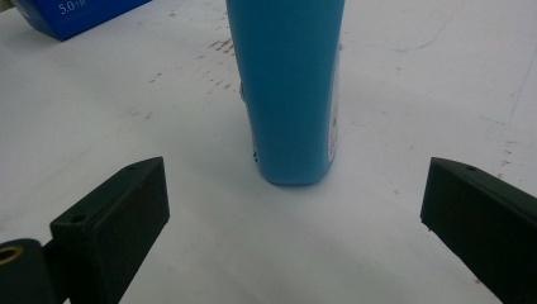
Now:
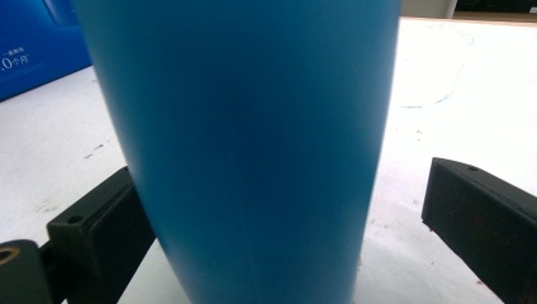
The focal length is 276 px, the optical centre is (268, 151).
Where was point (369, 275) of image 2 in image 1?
[345, 150]
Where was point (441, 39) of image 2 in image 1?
out of view
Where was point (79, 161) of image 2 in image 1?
[146, 84]
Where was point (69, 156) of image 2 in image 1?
[137, 81]
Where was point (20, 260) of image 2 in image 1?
on the gripper
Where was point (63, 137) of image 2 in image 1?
[129, 67]
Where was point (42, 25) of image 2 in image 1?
out of view
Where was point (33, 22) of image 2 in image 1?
out of view
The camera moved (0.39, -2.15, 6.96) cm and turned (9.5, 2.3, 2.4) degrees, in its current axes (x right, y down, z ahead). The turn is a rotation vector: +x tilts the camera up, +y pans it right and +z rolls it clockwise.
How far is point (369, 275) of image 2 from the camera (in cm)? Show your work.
In image 1: (345, 150)
Lens distortion: small
Corrected for the turn = (345, 150) rotated by (-9.5, -2.3, -2.4) degrees = (335, 193)
Shift in y = 193 - 275 = -82 px
Pixels from centre = 193 - 151 = 42 px
Depth = (focal length × move down - pixels from centre × move ahead) / shift = (276 × (-2.15) - 42 × 6.96) / (-82) = (-593.4 - 292.32) / (-82) = -885.72 / (-82) = 10.8 cm
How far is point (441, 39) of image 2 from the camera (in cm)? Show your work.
In image 1: out of view, so can't triangulate
Estimated depth ≈ 27.8 cm
